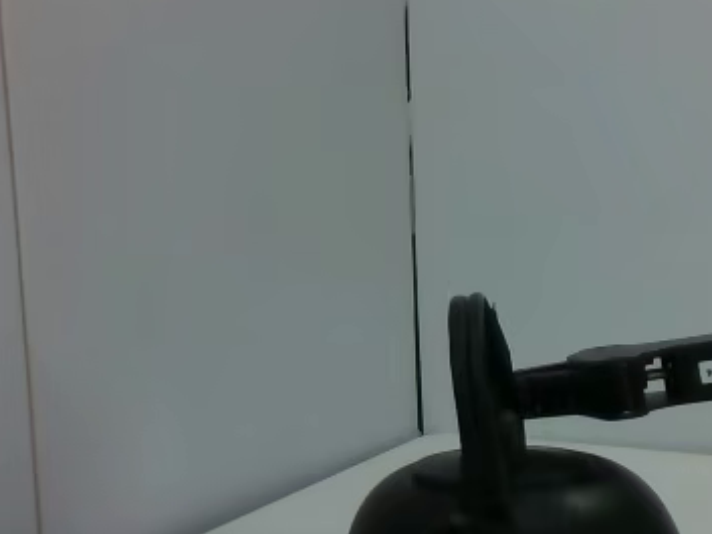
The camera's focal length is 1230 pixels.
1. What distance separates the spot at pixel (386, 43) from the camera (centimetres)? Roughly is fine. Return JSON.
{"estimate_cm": 92}
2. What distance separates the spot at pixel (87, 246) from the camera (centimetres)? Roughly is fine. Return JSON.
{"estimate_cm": 66}
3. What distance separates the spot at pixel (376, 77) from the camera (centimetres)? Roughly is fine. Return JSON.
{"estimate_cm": 91}
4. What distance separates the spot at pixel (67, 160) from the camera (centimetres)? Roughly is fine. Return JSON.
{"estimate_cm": 64}
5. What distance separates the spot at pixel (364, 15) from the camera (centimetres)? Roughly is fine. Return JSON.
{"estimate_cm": 89}
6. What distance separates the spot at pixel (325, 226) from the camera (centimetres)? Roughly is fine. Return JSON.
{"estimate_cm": 86}
